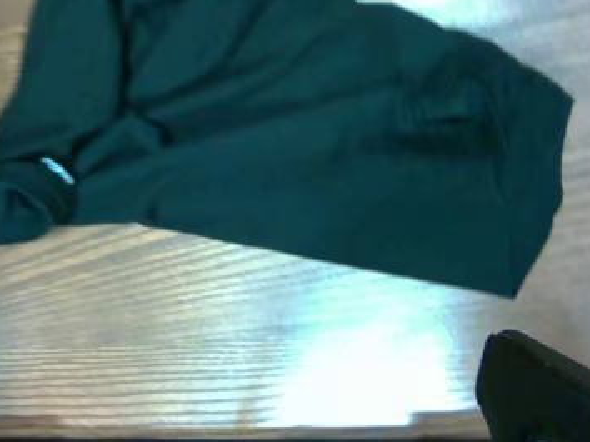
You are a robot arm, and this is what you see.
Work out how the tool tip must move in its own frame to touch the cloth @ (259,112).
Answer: In the end effector's own frame, reaching the cloth @ (259,112) takes a move of 21 mm right, 62 mm down and 304 mm forward.
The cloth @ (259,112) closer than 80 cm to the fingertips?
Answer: yes
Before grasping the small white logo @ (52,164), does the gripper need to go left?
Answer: yes
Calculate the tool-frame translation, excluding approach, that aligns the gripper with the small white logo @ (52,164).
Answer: Move the gripper 138 mm left and 107 mm down.
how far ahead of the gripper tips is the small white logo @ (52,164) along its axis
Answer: Around 310 mm forward.
